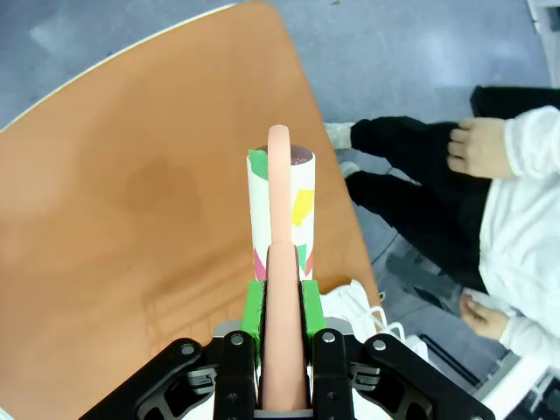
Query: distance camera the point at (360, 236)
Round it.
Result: ~0.4 m
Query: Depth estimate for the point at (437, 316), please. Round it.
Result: ~1.9 m
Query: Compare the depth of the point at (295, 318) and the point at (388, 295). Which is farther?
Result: the point at (388, 295)
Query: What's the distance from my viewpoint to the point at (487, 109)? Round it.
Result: ~1.4 m
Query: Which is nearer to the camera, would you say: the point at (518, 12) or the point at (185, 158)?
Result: the point at (185, 158)
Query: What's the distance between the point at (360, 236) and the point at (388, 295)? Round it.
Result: ~1.4 m
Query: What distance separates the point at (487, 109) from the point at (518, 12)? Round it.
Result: ~1.1 m
